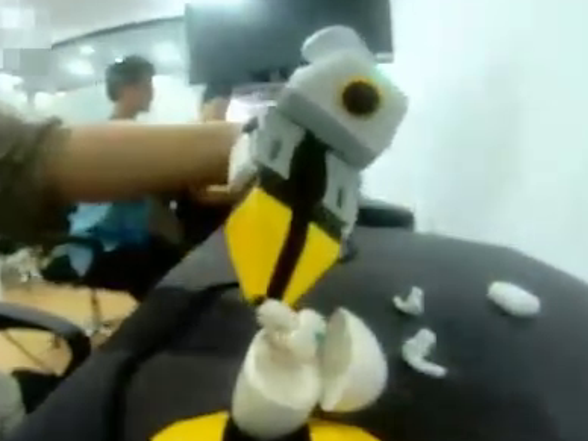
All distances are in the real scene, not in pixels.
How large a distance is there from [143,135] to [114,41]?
3.205m

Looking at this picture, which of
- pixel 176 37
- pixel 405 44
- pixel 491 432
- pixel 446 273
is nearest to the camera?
pixel 491 432

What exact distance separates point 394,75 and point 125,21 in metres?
2.577

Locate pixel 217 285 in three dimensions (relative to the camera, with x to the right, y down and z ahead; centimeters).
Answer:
(-6.6, 5.6, 27.0)

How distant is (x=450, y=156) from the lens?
104.6 cm

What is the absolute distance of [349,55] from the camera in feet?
0.571

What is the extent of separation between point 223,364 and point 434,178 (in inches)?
47.86

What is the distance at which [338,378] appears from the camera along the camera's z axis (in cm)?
9.3

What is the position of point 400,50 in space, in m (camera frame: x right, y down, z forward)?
(0.578, -0.929, 1.494)

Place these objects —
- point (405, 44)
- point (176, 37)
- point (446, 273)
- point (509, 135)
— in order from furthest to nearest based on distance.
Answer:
point (176, 37) → point (405, 44) → point (509, 135) → point (446, 273)

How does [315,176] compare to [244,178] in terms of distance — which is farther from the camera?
[315,176]

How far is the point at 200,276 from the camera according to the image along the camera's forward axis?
0.965 ft

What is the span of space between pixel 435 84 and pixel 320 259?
1.288 meters

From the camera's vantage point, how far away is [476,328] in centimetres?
21.7

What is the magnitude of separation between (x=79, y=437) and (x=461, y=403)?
0.176 metres

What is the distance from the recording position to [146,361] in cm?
14.6

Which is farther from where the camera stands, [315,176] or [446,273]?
[446,273]

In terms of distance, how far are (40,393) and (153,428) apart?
34.9 cm

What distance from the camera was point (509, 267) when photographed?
0.462 meters

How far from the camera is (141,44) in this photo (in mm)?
2501

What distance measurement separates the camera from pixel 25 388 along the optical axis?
0.261 metres

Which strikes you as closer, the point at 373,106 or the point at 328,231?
the point at 328,231

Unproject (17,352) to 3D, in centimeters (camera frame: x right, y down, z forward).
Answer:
(-128.9, 55.8, 98.7)
